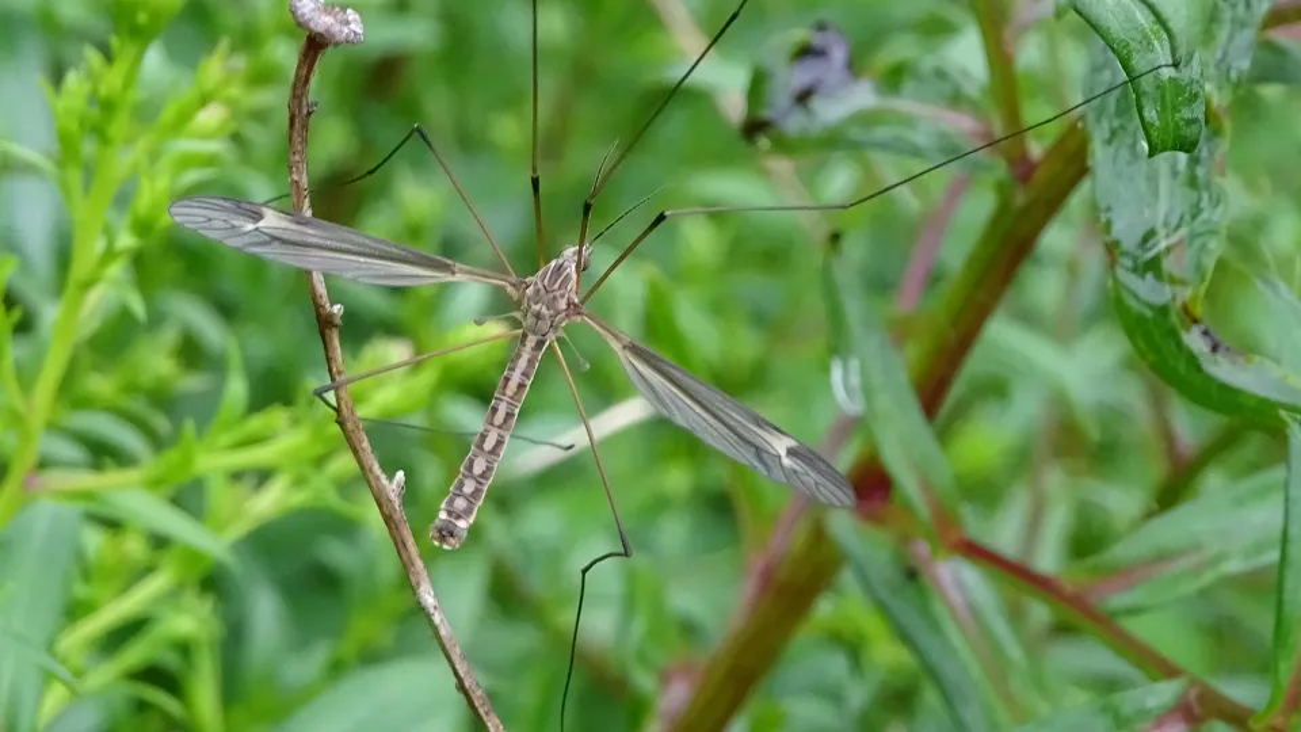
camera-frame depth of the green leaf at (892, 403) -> ~4.3 inches.
